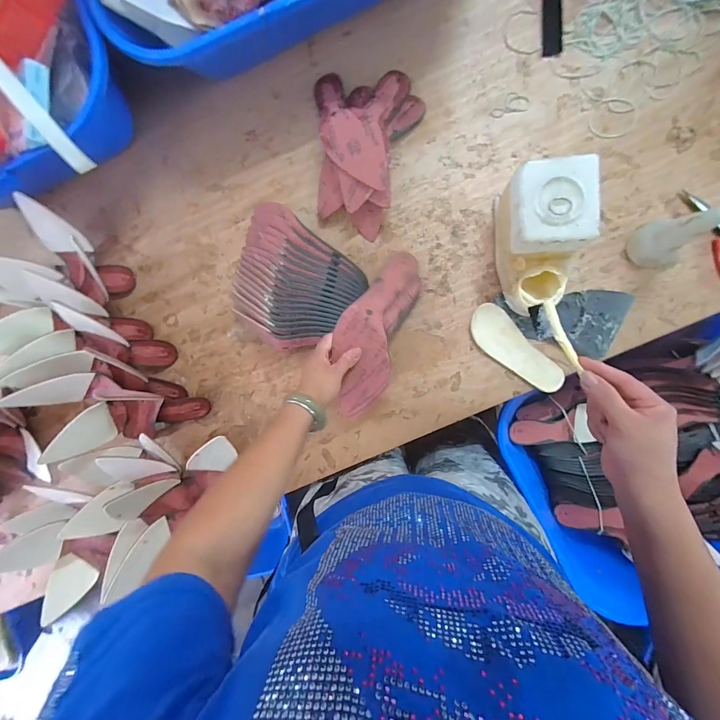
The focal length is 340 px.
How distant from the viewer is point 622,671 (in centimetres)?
18.3

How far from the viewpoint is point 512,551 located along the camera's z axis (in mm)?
283

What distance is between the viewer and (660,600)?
31.0cm

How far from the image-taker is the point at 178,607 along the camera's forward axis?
0.259m

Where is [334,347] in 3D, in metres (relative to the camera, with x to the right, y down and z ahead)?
(-0.040, -0.019, 0.547)

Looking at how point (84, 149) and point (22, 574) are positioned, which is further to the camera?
point (22, 574)

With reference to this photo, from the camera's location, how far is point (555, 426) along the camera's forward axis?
0.755 meters

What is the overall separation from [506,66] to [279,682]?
82.7 cm

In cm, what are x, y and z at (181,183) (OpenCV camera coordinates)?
(-35.3, -34.9, 68.3)

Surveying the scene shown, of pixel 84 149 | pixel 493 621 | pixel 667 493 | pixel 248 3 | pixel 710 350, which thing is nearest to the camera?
pixel 493 621

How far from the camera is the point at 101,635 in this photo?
0.248 metres

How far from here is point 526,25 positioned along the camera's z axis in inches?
22.67

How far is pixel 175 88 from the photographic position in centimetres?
65.5

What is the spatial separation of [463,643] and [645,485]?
0.830ft

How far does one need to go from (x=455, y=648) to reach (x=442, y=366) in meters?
0.465

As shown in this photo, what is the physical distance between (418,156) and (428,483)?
0.549 m

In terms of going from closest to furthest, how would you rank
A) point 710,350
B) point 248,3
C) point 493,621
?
point 493,621
point 248,3
point 710,350

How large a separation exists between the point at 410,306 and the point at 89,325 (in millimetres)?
544

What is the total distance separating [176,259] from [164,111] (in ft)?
0.934

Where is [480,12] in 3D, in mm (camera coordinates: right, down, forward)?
(208, -597, 593)

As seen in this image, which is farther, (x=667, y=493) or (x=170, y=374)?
(x=170, y=374)

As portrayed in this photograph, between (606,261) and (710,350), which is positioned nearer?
(606,261)

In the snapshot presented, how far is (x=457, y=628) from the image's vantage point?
7.61 inches
